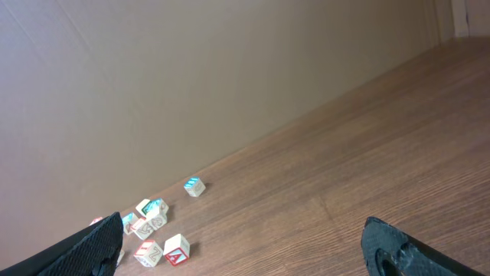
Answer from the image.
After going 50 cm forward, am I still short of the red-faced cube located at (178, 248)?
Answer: No.
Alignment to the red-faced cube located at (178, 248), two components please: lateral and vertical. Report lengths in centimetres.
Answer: left by 10; down by 24
